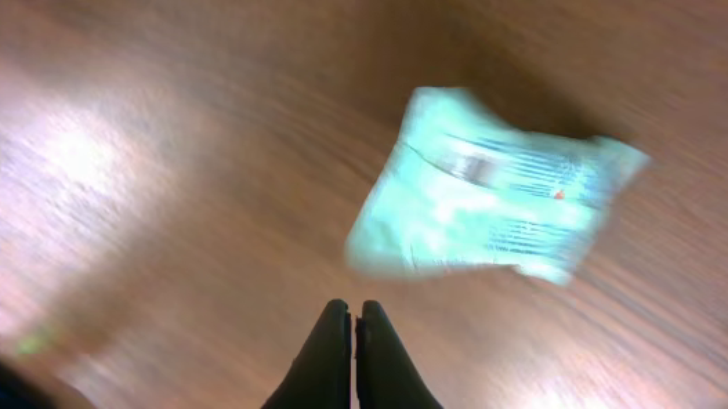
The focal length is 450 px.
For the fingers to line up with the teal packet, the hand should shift 73 millimeters right.
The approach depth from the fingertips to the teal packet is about 136 millimeters.
